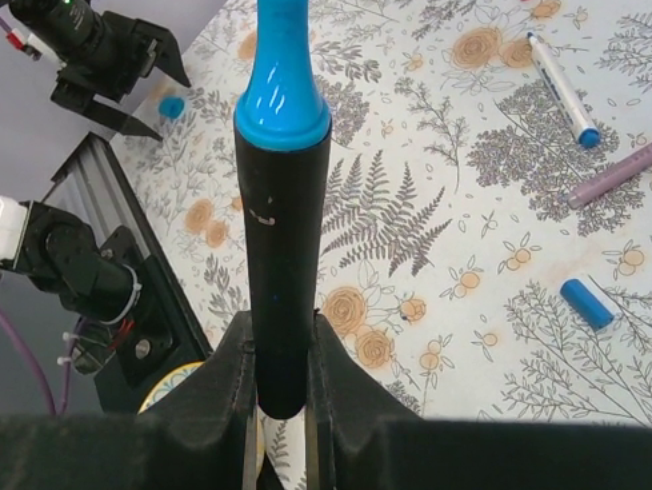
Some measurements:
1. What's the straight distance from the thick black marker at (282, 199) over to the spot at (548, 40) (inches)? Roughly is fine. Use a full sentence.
The real-world distance between the thick black marker at (282, 199) and the spot at (548, 40) is approximately 15 inches.
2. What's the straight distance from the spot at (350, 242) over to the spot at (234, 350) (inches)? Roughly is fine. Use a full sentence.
The real-world distance between the spot at (350, 242) and the spot at (234, 350) is approximately 12 inches.
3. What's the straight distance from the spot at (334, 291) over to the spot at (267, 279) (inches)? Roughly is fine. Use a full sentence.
The real-world distance between the spot at (334, 291) and the spot at (267, 279) is approximately 12 inches.
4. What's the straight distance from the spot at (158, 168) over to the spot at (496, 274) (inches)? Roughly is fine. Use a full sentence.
The real-world distance between the spot at (158, 168) and the spot at (496, 274) is approximately 17 inches.
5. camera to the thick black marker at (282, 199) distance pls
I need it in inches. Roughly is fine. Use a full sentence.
The range from the camera to the thick black marker at (282, 199) is 4 inches.
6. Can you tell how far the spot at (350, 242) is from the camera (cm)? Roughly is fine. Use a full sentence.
The camera is separated from the spot at (350, 242) by 42 centimetres.
